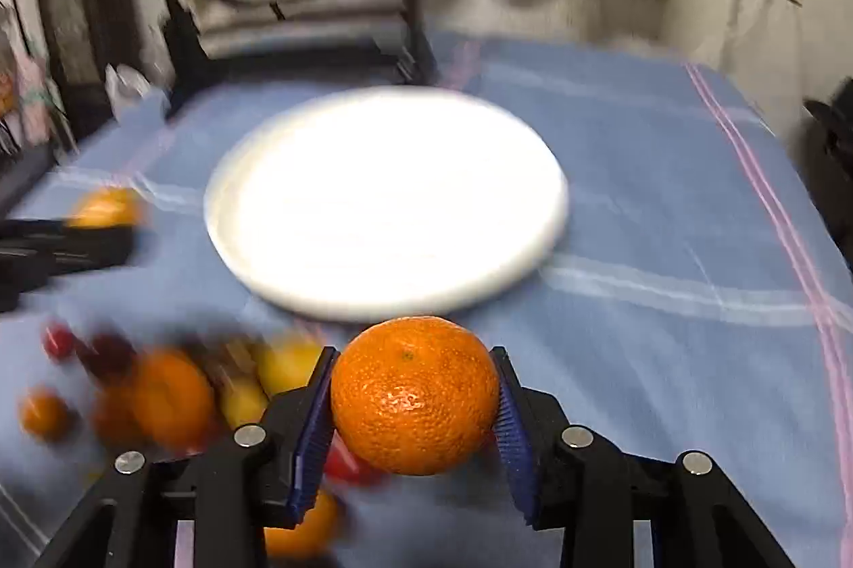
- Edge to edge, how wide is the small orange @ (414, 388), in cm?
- 4.2 centimeters
